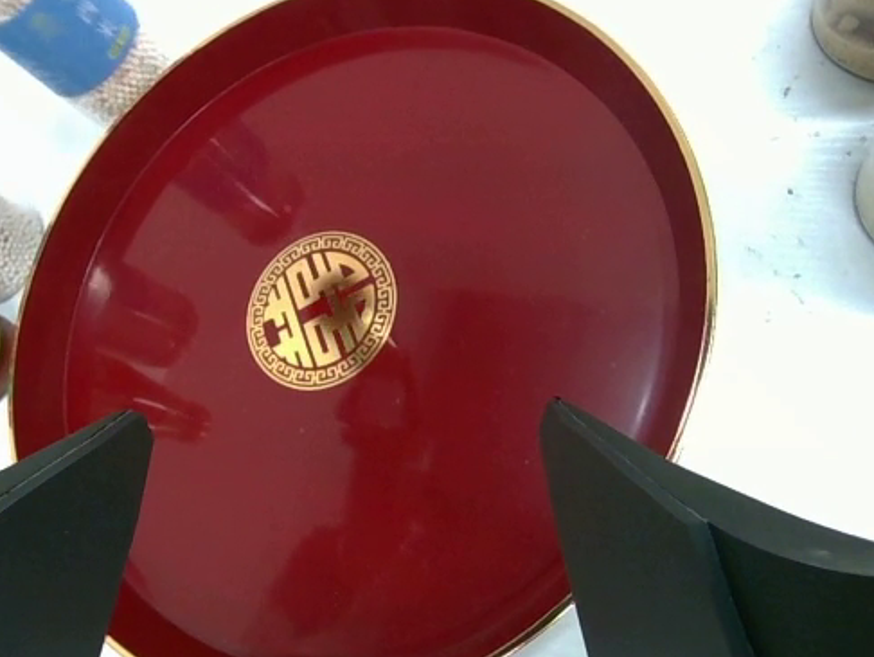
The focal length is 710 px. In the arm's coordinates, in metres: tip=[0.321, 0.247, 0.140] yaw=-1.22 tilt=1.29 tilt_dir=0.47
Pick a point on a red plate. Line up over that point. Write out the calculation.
Red plate: at (401, 216)
Going straight down, the gripper lands at: (487, 501)
Gap right in the image ≈ -0.025 m
Gap up in the image ≈ 0.118 m
Image right, in the arm's axes = (cos(yaw), sin(yaw)) = (cos(-1.22), sin(-1.22)) = (0.344, -0.939)
Image up, in the arm's axes = (-sin(yaw), cos(yaw)) = (0.939, 0.344)
Move = gap right × image right + gap up × image up = -0.025 × (0.344, -0.939) + 0.118 × (0.939, 0.344) = (0.102, 0.064) m
Target = tip + move = (0.321, 0.247) + (0.102, 0.064) = (0.423, 0.311) m
Distance to move = √(0.102² + 0.064²) = 0.120 m
Lined up already (within 0.02 m)? 0.120 ≥ 0.02, so no
